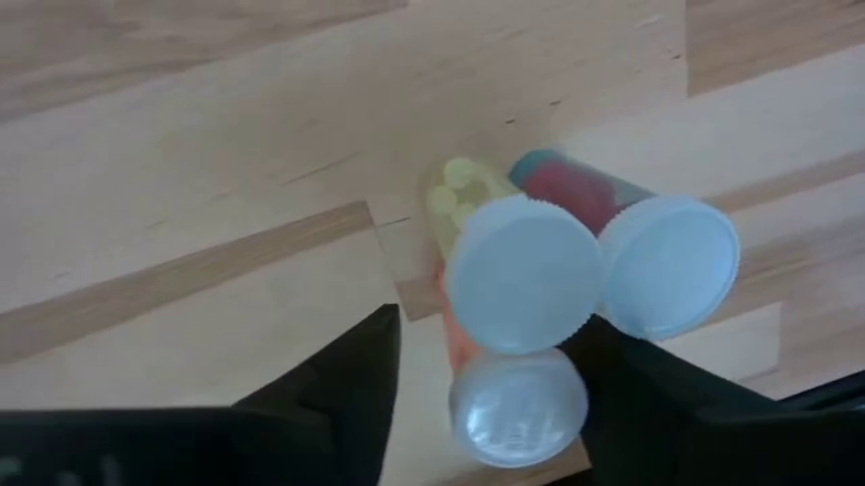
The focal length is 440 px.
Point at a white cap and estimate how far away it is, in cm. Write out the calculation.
Position in the image: (518, 402)
Edge pixels: (451, 413), (588, 405)
Size in pixels = sqrt((588 - 451)^2 + (413 - 405)^2) = 137 px
Physical size: about 2.5 cm
Distance = focal length * physical size / size in pixels = 440 * 2.5 / 137 = 8.0 cm
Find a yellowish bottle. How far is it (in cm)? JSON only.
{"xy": [525, 276], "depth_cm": 6.8}
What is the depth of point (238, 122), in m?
0.11
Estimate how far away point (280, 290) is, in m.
0.13
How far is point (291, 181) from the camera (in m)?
0.12
